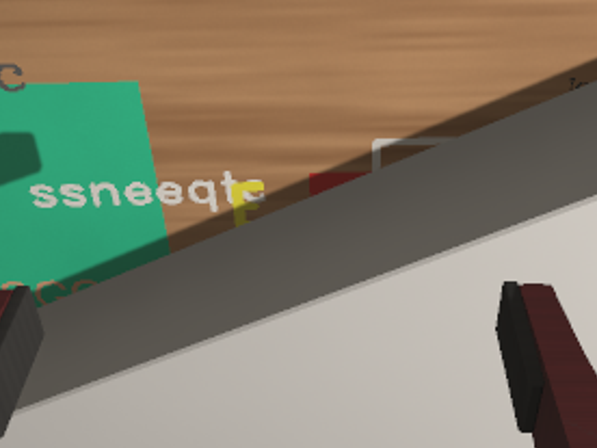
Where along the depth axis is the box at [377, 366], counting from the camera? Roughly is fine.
About 191 millimeters.

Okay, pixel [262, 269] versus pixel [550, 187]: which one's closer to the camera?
Going with pixel [550, 187].

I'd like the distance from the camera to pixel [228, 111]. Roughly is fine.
It's about 189 millimeters away.

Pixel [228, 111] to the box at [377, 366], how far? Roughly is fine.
Approximately 72 millimeters.

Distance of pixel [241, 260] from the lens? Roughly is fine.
201 millimeters from the camera.

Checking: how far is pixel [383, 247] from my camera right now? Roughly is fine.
177 millimeters, roughly.

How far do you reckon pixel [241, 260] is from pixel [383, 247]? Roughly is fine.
approx 42 millimeters

